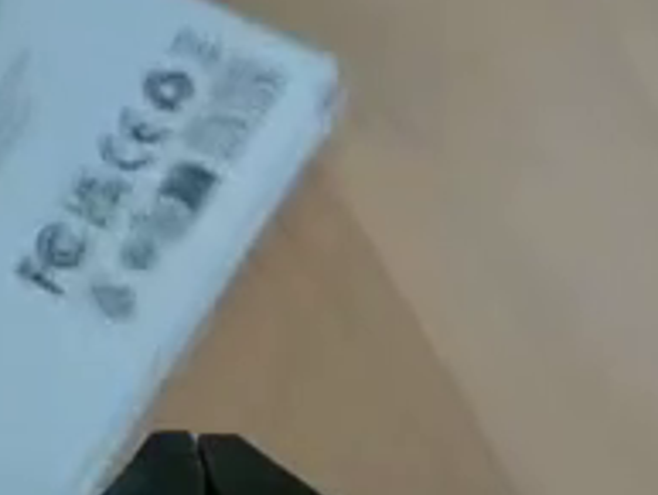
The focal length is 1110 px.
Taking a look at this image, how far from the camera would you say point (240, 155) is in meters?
0.15

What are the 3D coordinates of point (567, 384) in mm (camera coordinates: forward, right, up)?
(165, 32, -19)

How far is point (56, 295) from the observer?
145 mm

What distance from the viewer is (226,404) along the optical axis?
158 millimetres

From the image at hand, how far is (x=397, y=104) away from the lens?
0.18 metres

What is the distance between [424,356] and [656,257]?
37mm

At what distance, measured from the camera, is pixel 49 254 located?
0.15 m

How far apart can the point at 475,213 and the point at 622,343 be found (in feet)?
0.09

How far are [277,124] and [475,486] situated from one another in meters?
0.06

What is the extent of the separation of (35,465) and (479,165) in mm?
81

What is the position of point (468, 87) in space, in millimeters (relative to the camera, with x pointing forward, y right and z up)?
(180, 20, 24)

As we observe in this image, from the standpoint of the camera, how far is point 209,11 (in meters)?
0.16

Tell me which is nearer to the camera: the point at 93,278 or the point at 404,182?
the point at 93,278

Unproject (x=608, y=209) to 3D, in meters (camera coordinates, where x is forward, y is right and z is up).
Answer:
(0.176, 0.039, 0.005)

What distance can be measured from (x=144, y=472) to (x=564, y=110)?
10.9cm

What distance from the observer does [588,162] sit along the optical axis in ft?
0.58

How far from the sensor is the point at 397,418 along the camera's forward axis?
160 mm

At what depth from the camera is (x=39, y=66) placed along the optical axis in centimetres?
15.7

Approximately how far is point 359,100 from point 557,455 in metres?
0.06
